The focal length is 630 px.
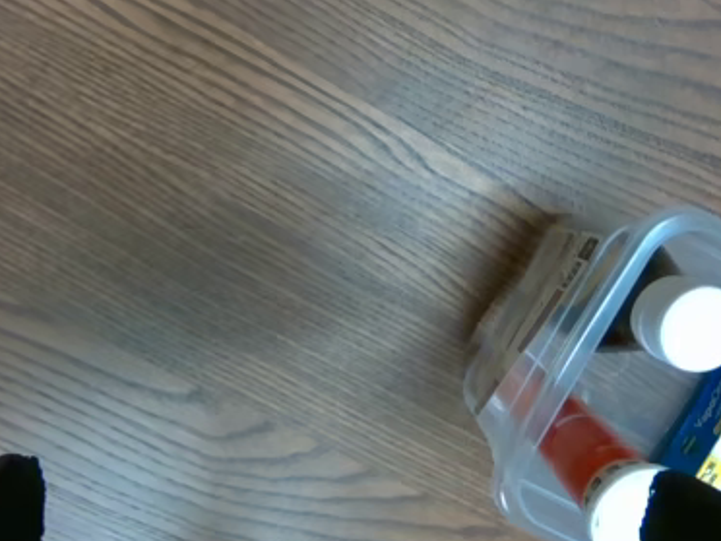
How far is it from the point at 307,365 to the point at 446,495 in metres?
0.10

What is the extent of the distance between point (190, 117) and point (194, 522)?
205 millimetres

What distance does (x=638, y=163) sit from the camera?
1.036 feet

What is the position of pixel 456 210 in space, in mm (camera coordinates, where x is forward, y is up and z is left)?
(310, 29, -46)

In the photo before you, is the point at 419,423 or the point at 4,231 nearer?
the point at 4,231

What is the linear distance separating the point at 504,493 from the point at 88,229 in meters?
0.21

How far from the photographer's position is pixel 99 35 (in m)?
0.28

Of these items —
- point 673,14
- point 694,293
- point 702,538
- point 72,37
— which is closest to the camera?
point 702,538

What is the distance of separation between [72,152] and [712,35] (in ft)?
1.02

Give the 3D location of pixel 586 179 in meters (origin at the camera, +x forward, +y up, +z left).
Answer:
(0.314, 0.045, -0.111)

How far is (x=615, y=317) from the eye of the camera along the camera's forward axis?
23.8 cm

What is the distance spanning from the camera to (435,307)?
31.8 centimetres

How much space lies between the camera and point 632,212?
0.32m

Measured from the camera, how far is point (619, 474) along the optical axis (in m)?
0.19

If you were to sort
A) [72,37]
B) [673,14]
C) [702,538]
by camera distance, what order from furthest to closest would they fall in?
[673,14]
[72,37]
[702,538]

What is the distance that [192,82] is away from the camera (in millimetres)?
285

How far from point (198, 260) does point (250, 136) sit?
2.52 inches

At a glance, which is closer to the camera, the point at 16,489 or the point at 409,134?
the point at 16,489

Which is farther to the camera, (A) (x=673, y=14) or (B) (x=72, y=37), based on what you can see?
(A) (x=673, y=14)

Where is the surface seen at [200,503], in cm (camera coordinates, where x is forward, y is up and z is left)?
(32.3, -12.0, 8.3)

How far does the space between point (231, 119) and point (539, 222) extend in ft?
0.52

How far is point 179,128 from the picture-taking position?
288 millimetres

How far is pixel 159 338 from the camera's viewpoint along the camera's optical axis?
0.30 metres
